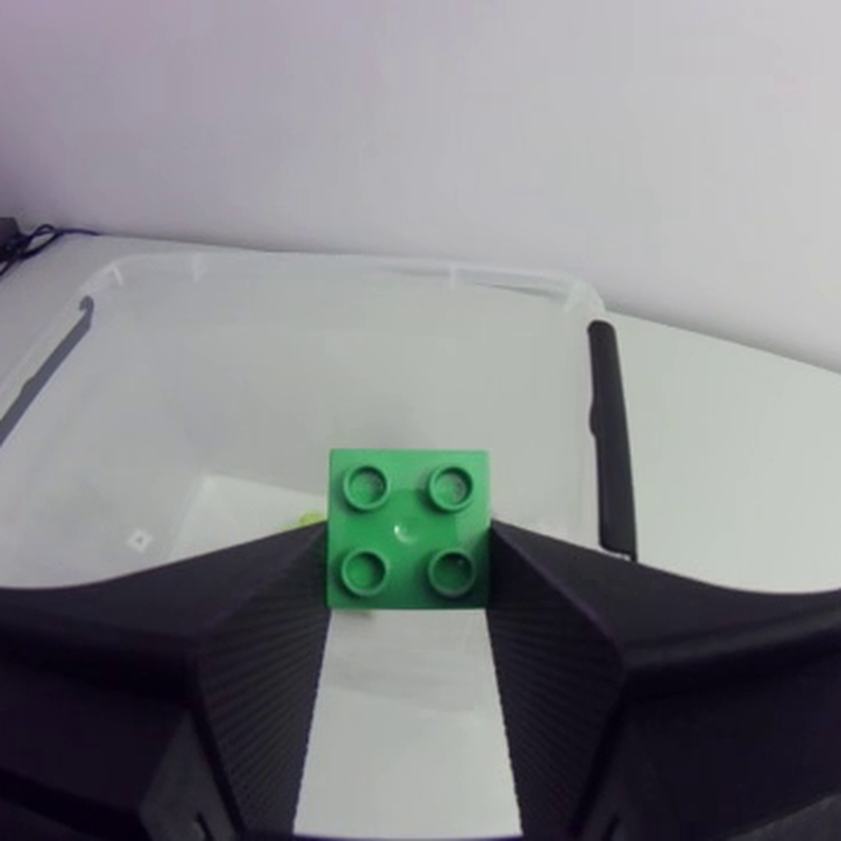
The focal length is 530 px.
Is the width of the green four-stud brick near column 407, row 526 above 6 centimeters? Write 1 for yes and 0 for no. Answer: 0
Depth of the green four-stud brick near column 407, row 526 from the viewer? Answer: That's 0.097 meters.
